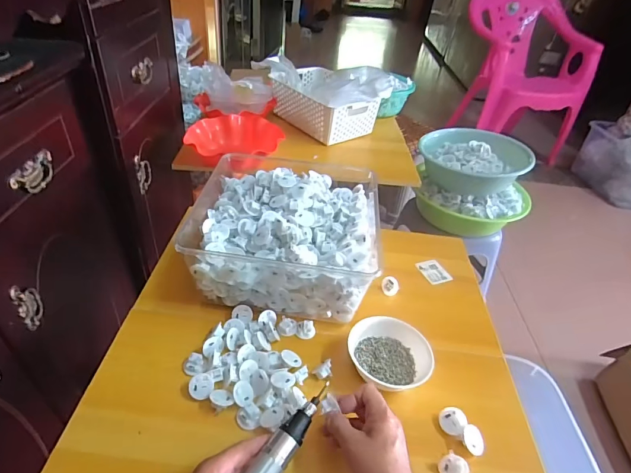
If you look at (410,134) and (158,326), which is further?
(410,134)

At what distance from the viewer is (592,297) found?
5.383 ft

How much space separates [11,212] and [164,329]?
0.267 m

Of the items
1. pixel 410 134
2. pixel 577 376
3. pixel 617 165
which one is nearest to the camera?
pixel 577 376

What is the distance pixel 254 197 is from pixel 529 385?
0.748 m

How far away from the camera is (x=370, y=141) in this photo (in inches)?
42.70

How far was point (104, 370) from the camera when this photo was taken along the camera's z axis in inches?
20.67

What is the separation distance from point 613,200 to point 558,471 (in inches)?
57.50

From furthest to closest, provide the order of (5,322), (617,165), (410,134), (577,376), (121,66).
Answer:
(617,165)
(410,134)
(577,376)
(121,66)
(5,322)

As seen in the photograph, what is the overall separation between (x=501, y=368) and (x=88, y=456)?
57.8 centimetres

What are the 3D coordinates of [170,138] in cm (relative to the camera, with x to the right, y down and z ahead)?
(-37.8, -25.4, 98.2)

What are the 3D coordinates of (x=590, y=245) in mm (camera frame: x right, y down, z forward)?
(1079, 36, 1627)

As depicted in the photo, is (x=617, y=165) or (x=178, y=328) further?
(x=617, y=165)

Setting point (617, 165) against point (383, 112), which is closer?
point (383, 112)

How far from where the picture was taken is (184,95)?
1.191 m

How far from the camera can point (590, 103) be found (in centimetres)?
226.3

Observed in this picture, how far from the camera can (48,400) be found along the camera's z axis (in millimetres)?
634

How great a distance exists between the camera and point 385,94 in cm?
102.1

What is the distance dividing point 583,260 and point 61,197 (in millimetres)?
1814

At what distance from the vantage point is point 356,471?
0.417 m

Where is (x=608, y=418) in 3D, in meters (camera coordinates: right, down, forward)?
(0.759, 0.475, 1.078)

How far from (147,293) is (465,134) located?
952 millimetres

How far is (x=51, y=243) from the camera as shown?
60.1 centimetres
